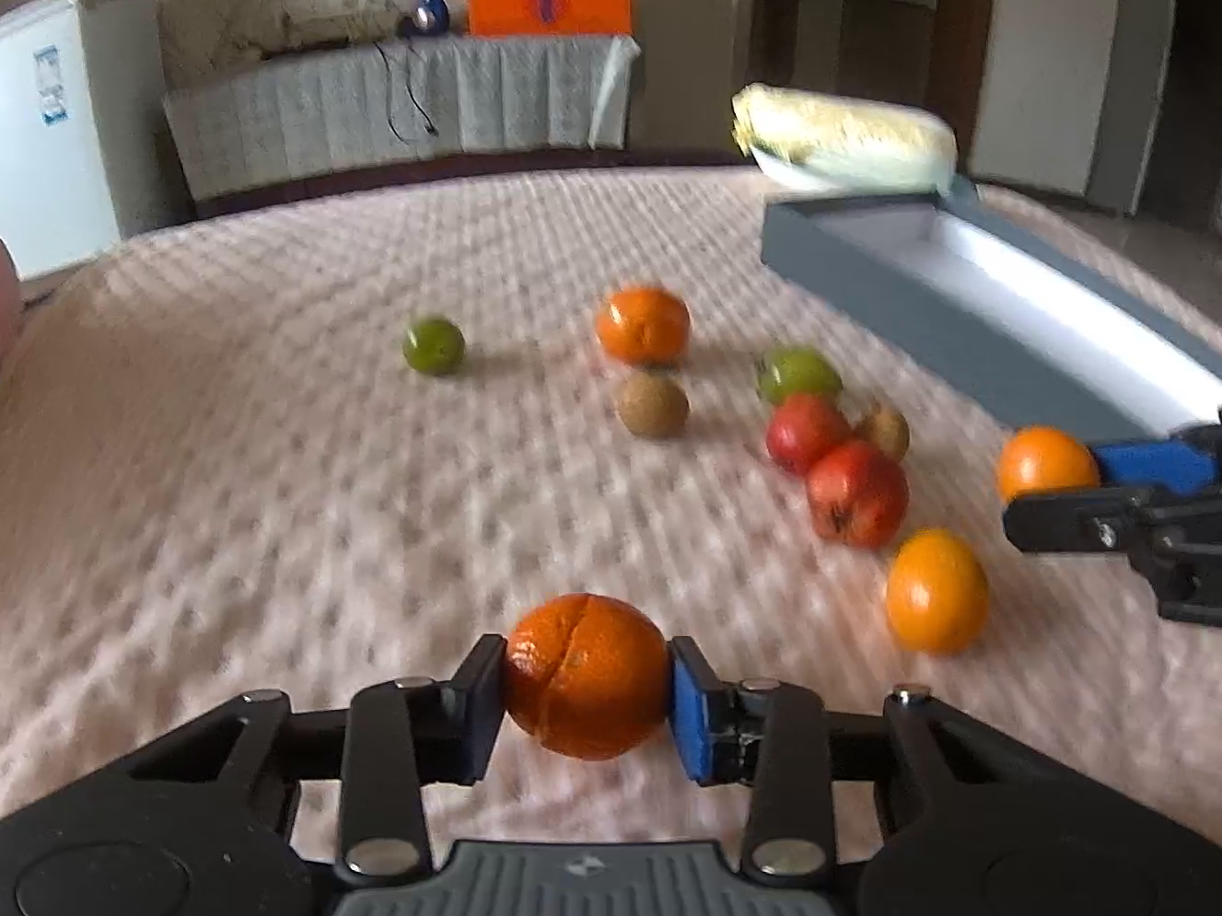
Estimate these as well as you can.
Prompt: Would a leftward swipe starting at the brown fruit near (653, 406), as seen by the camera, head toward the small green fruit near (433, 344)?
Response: yes

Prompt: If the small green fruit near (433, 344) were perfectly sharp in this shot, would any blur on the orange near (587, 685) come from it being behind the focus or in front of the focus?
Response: in front of the focus

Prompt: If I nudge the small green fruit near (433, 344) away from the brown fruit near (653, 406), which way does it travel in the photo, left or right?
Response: left

